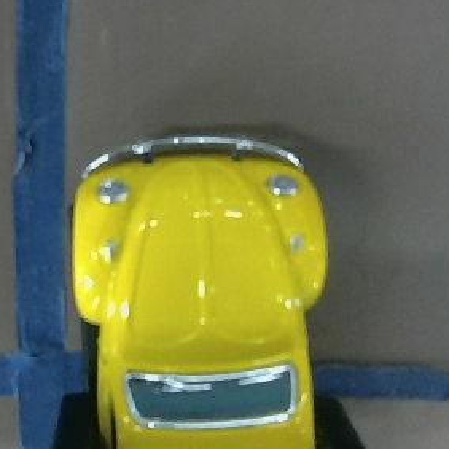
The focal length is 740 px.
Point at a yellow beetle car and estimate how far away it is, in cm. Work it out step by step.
Pixel: (199, 239)
Edges: (97, 344), (306, 344)
Span in pixels = 306 − 97 = 209 px
Actual span ≈ 3.6 cm
Depth = focal length × actual span / span in pixels = 740 × 3.6 / 209 = 12.7 cm
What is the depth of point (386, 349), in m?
0.166
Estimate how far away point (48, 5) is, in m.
0.147
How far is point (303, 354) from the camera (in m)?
0.125
